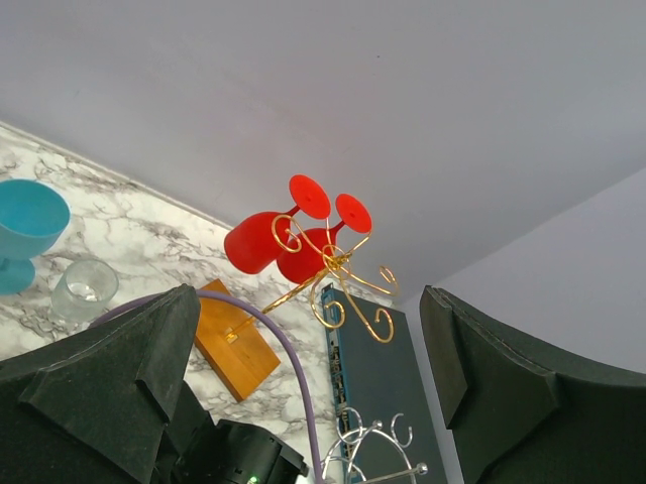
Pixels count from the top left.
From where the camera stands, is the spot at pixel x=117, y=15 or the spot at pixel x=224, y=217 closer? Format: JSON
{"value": "spot at pixel x=117, y=15"}

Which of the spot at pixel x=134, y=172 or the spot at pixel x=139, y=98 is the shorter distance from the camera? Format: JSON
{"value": "spot at pixel x=139, y=98"}

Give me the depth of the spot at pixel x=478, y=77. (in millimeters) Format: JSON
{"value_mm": 690}

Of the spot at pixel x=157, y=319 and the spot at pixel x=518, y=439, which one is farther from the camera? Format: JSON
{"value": "spot at pixel x=157, y=319"}

